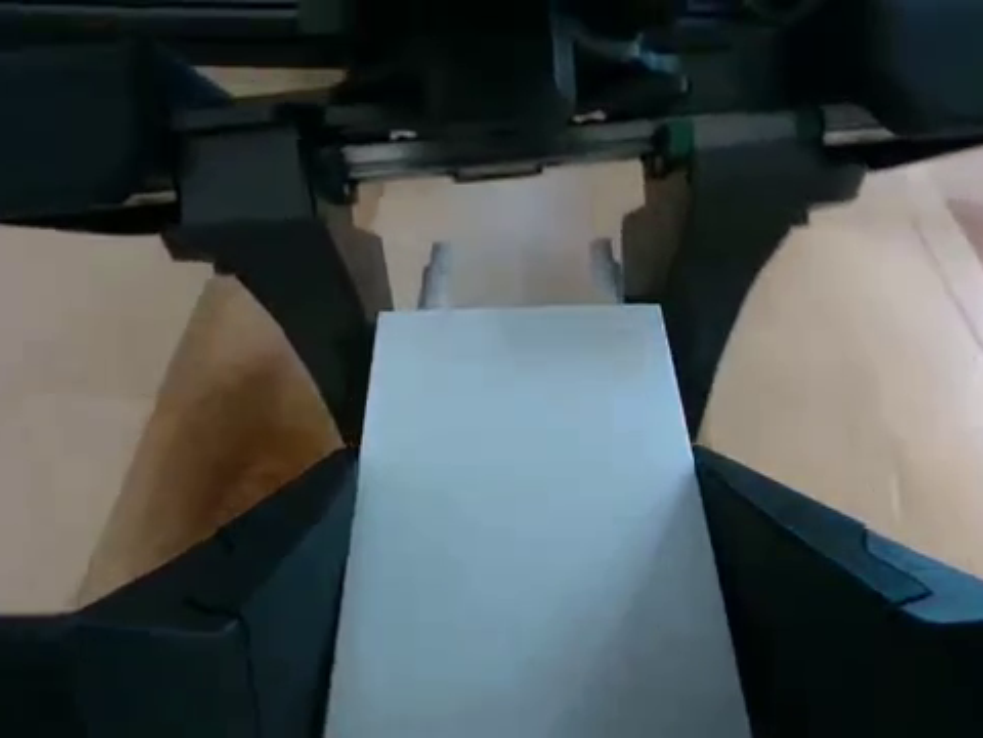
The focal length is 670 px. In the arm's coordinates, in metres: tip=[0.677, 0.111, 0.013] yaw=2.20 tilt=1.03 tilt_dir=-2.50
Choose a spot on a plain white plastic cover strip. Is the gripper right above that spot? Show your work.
Plain white plastic cover strip: pixel (533, 622)
Going straight down, the gripper lands at: (544, 483)
Gap right in the picture ≈ -0.004 m
Gap up in the picture ≈ -0.026 m
Picture right, in the arm's axes = (cos(yaw), sin(yaw)) = (cos(2.20), sin(2.20)) = (-0.589, 0.808)
Picture up, in the arm's axes = (-sin(yaw), cos(yaw)) = (-0.808, -0.589)
Move = gap right × picture right + gap up × picture up = -0.004 × (-0.589, 0.808) + (-0.026) × (-0.808, -0.589) = (0.023, 0.012) m
Goal = tip + move = (0.677, 0.111) + (0.023, 0.012) = (0.700, 0.123) m
Length of the move = √(0.023² + 0.012²) = 0.026 m
Lined up (within 0.02 m)? 0.026 ≥ 0.02, so no
